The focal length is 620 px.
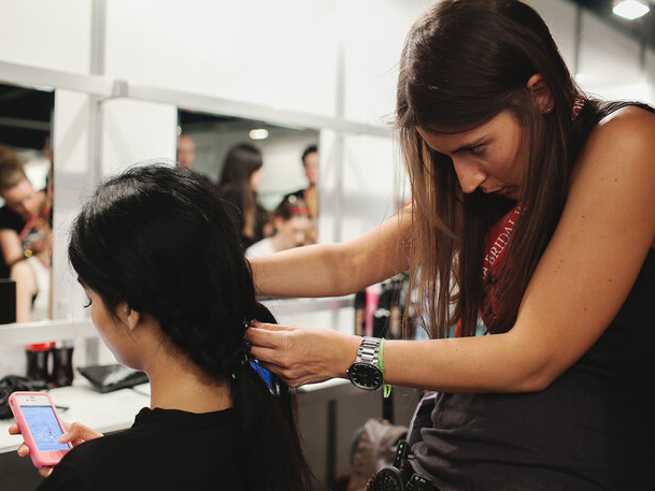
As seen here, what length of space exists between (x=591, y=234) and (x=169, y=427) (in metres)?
0.73

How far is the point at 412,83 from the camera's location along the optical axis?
41.6 inches

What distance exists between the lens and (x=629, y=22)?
4.84 m

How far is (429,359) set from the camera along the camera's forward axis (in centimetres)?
105

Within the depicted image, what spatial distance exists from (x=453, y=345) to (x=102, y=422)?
3.52ft

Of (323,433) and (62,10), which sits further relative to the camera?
(323,433)

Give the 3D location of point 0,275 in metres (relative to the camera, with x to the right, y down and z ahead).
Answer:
(-1.02, 0.09, 1.96)

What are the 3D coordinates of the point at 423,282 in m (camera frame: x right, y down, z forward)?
(0.20, 0.08, 1.28)

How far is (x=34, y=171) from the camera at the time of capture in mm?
2011

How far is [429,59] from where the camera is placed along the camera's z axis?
1.03 m

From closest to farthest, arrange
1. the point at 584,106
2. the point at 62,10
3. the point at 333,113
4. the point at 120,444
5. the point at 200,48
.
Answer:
the point at 120,444, the point at 584,106, the point at 62,10, the point at 200,48, the point at 333,113

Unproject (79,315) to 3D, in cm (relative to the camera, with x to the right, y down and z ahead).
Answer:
(-85, 24, 215)

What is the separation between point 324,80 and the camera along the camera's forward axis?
3.02 metres

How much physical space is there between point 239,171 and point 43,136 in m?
0.75

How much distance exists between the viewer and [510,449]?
3.48 feet

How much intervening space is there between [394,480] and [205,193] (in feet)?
2.16

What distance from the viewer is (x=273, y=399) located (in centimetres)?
114

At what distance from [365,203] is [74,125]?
1578mm

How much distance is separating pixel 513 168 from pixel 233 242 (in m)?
0.50

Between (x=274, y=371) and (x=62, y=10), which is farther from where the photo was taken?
(x=62, y=10)

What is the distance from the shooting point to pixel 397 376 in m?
1.07

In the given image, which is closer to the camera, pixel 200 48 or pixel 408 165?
pixel 408 165

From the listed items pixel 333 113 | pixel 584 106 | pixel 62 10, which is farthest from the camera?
pixel 333 113
